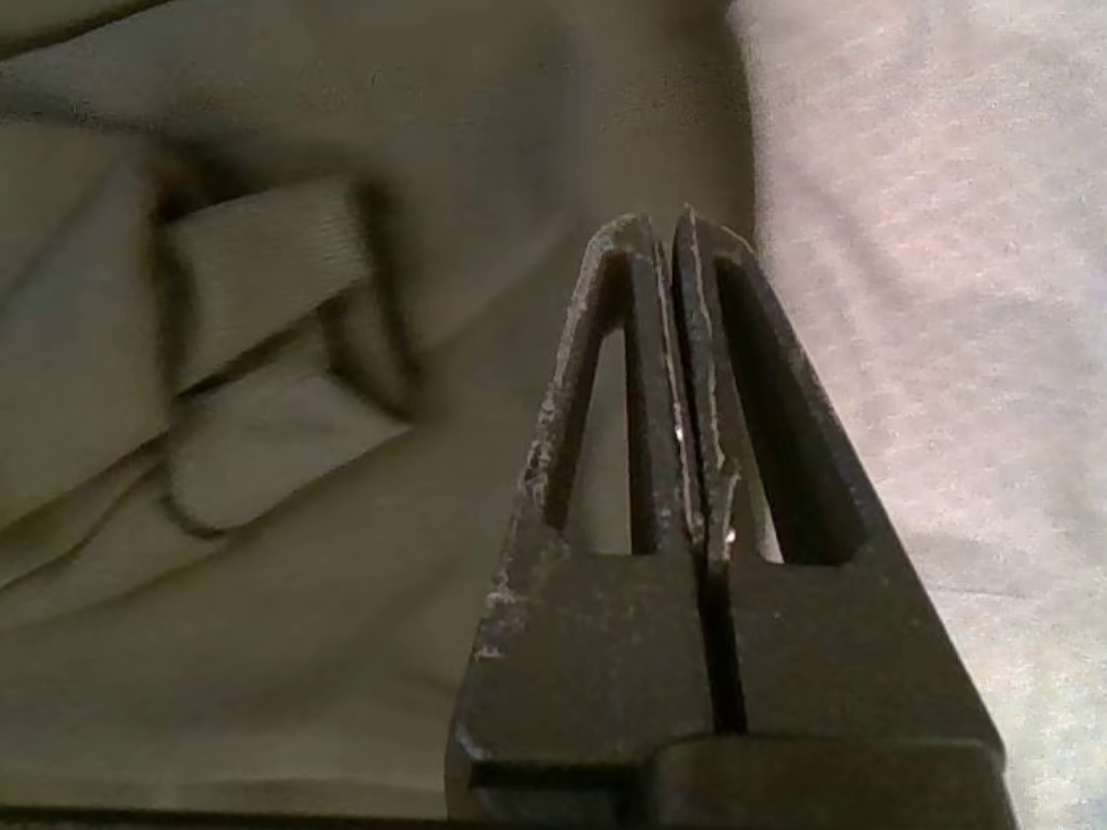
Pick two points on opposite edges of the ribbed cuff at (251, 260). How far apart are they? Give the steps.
Physical size ~ 3.3 cm
Edge pixels: (226, 202), (283, 332)
Size in pixels = sqrt((283 - 226)**2 + (332 - 202)**2) = 142 px
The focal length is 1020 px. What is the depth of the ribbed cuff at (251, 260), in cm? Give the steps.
Distance = focal length * physical size / size in pixels = 1020 * 3.3 / 142 = 23.7 cm
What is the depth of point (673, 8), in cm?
21.9
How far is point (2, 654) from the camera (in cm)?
26.5
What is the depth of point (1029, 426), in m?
0.27
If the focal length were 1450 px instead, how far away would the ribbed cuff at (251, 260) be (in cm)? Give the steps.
Distance = focal length * physical size / size in pixels = 1450 * 3.3 / 142 = 33.7 cm
